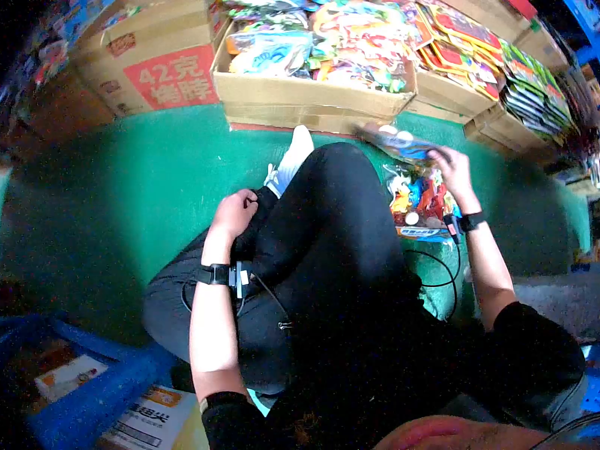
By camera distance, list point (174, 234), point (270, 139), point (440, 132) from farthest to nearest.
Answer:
point (440, 132), point (270, 139), point (174, 234)

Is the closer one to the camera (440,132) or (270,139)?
(270,139)

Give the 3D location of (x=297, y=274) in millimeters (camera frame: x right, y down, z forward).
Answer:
(-6, 101, 461)

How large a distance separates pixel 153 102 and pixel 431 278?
1.085m

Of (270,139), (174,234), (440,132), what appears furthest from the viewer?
(440,132)

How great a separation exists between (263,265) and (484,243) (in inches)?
18.52

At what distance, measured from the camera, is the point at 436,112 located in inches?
27.18

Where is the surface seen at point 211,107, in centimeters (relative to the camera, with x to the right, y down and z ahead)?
(-31.1, -40.0, 67.6)

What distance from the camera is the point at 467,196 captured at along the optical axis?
38.0cm

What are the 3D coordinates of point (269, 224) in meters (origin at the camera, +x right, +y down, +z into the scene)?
(-0.069, -0.001, 0.522)

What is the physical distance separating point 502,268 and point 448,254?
34.3cm

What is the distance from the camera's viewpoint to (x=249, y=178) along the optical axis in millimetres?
651

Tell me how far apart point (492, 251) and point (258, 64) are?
2.235 feet

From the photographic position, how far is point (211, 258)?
375 millimetres

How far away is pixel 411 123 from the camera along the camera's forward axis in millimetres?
719

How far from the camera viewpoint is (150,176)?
59.5 cm

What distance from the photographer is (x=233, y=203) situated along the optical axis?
43.5 centimetres

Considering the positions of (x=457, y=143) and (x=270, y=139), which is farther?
(x=457, y=143)

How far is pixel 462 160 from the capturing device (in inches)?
14.84

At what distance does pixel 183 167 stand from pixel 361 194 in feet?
1.695

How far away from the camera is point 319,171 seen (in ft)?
1.528

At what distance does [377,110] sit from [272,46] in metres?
0.324
